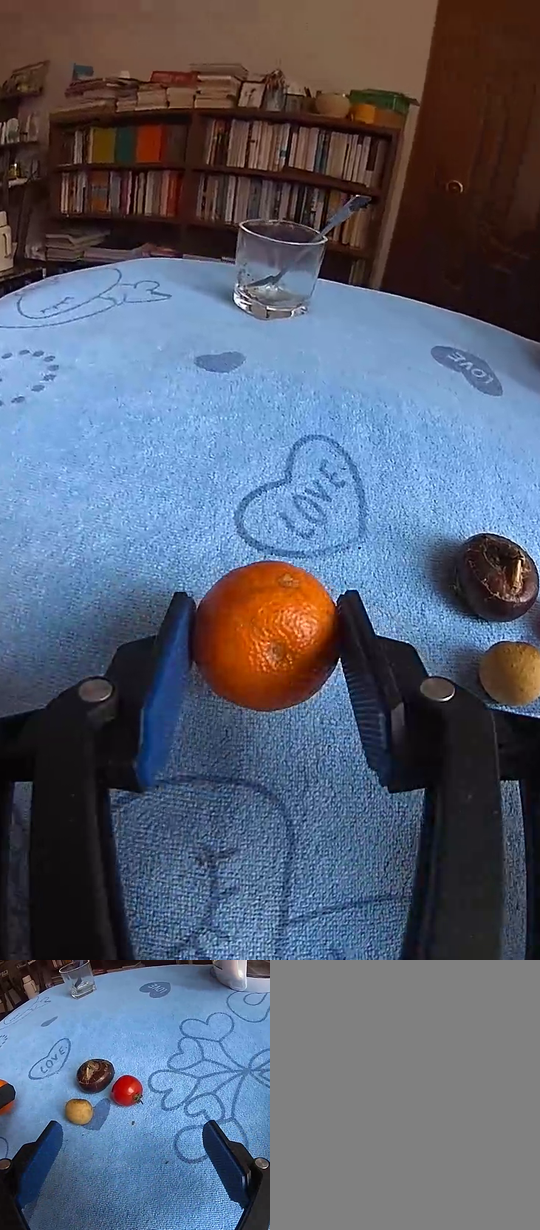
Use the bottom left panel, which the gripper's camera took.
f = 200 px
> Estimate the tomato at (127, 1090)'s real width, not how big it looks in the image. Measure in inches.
1.1 inches
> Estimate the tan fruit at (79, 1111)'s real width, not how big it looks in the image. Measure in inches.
1.1 inches
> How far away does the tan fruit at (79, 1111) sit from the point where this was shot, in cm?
17.2 centimetres
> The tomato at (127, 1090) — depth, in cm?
17.6 centimetres
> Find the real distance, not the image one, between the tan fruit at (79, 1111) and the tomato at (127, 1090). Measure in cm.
4.7 centimetres
